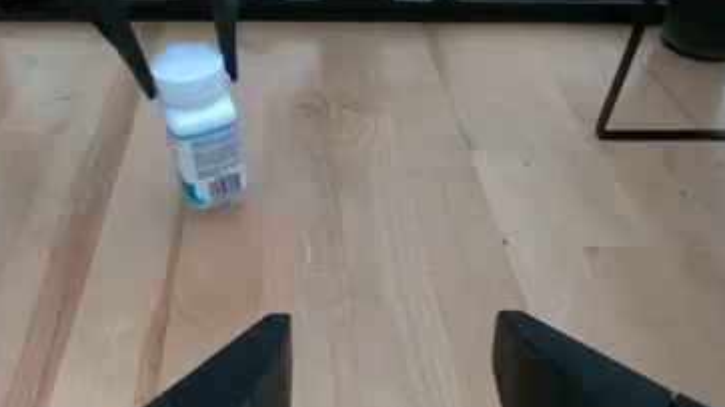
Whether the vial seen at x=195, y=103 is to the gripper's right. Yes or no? no
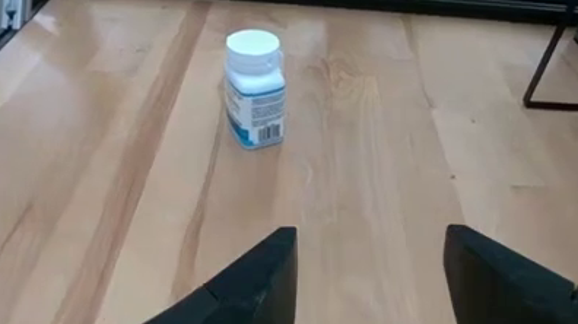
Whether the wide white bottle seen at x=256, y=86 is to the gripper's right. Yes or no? no
